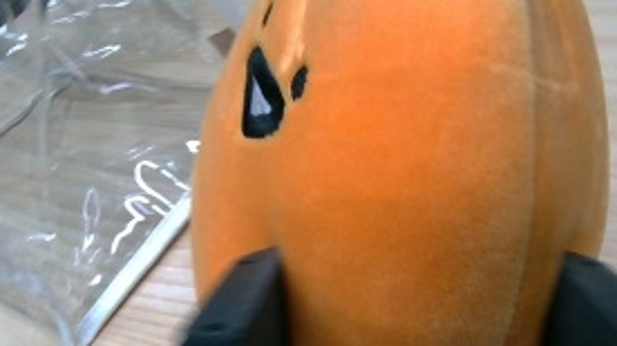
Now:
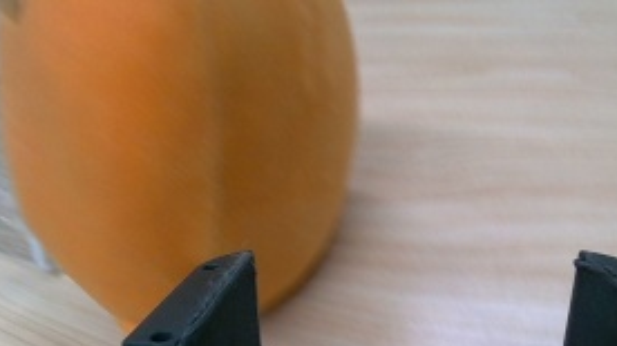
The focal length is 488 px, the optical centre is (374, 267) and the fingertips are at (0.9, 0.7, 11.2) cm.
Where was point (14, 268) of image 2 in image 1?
[42, 340]
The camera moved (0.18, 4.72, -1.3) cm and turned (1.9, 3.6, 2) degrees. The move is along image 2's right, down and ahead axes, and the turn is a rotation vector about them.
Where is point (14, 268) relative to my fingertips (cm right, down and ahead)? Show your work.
Same point in image 1: (42, 340)
Lens distortion: small
With the camera's turn undone = (42, 340) rotated by (-1.9, -3.6, -2) degrees = (-4, 373)
Shift in y = 373 − 268 = 105 px
Pixels from centre = 373 − 267 = 106 px
Depth = (focal length × move down − pixels from centre × move ahead) ÷ shift = (488 × 4.72 − 106 × (-1.3)) ÷ 105 = (2303.36 − (-137.8)) ÷ 105 = 2441.16 ÷ 105 = 23.2 cm
Right of the camera ≈ -17.3 cm
Down from the camera ≈ 0.1 cm
Offset = (right, down, depth) − fingertips = (-17.3, 0.1, 23.2) − (0.9, 0.7, 11.2) = (-18.2, -0.6, 12.0) cm
Between the fingers? no
